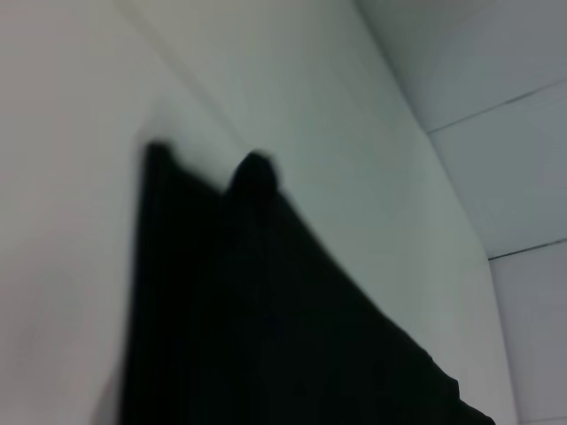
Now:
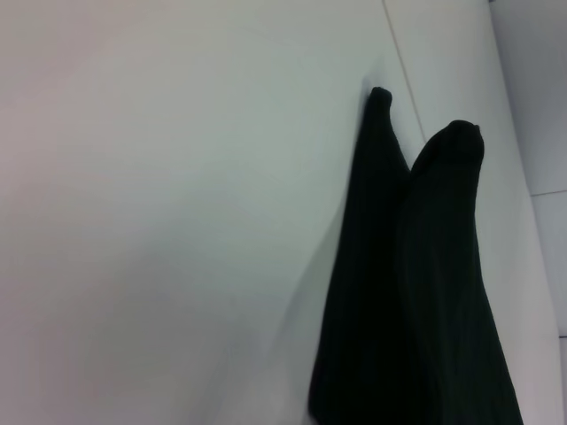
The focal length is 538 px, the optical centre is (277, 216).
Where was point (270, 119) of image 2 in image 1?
out of view
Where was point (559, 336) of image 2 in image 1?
[488, 259]
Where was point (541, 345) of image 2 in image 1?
[460, 278]
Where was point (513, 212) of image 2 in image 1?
[400, 160]
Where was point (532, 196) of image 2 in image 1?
[429, 133]
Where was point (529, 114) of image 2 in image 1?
[405, 56]
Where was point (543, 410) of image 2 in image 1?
[470, 341]
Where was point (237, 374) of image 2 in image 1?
out of view
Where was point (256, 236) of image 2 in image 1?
out of view
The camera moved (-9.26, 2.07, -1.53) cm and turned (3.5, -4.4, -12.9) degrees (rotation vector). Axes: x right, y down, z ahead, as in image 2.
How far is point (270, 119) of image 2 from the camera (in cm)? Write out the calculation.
In image 1: out of view, so can't triangulate
Estimated depth: about 19.7 cm
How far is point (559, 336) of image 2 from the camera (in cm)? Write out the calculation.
In image 1: (488, 259)
Lens distortion: small
Without the rotation = (488, 259) rotated by (-3.5, 4.4, 12.9) degrees = (520, 347)
Disparity in x = 520 - 559 = -39 px
Pixels from centre = 520 - 277 = 243 px
Depth = (focal length * move right - pixels from centre * move ahead) / disparity = (538 * (-9.26) - 243 * (-1.53)) / (-39) = (-4981.88 - (-371.79)) / (-39) = -4610.09 / (-39) = 118.2 cm
